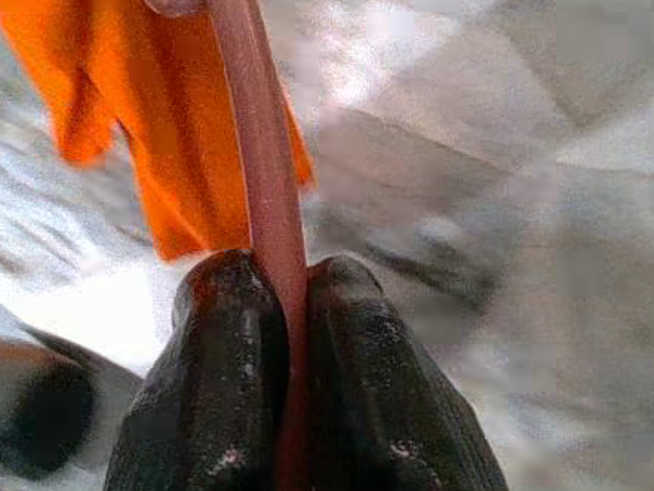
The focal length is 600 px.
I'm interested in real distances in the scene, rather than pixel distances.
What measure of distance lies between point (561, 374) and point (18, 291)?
2.462 ft

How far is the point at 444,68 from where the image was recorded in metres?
0.760

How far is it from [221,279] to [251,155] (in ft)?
0.067

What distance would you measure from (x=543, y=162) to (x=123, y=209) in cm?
55.7

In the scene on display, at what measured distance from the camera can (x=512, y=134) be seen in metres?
0.714

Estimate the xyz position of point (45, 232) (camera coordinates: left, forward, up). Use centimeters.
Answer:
(43.1, 88.5, 2.1)

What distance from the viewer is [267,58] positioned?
0.092 meters

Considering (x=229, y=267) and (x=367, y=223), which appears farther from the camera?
(x=367, y=223)

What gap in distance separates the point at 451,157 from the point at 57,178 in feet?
1.936

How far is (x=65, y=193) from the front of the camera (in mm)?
891

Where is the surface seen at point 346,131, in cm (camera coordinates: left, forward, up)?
(-2.3, 78.1, 14.5)

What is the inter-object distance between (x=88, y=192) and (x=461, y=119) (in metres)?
0.541

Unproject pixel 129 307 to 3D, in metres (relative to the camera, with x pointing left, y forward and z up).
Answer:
(0.273, 0.810, -0.086)

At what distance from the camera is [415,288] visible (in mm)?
707

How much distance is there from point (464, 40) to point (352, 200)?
23.8 cm

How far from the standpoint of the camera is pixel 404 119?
2.494 ft

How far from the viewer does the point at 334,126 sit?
2.583ft

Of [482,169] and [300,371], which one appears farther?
[482,169]

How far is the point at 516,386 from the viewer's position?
660 millimetres

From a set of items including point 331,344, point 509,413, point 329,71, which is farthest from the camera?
point 329,71

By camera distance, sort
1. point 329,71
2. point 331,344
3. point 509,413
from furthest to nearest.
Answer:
point 329,71
point 509,413
point 331,344

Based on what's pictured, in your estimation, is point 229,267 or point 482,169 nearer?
point 229,267

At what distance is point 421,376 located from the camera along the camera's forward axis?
67 mm
